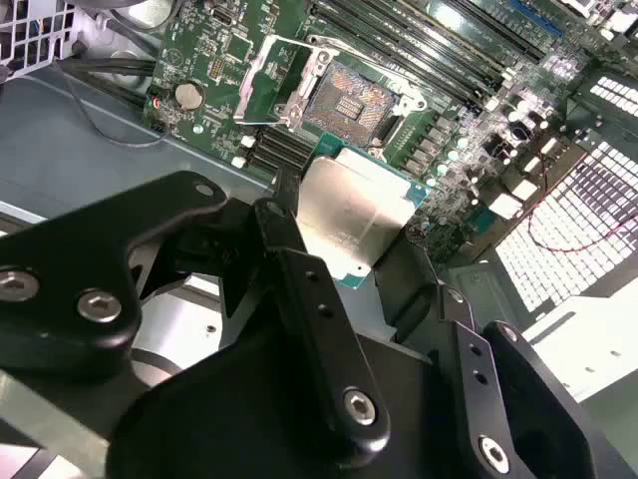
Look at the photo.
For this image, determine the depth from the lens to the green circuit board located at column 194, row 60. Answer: 29.1 cm
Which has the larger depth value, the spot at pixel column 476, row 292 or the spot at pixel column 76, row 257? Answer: the spot at pixel column 476, row 292
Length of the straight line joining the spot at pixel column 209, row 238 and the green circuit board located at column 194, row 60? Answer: 23.5 cm
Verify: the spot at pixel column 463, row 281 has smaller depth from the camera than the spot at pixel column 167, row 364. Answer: yes
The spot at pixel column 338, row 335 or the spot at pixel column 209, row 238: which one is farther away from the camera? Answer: the spot at pixel column 209, row 238
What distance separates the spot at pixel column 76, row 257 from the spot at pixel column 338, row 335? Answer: 5.0 cm
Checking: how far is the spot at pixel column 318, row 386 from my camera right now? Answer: 6.5 cm
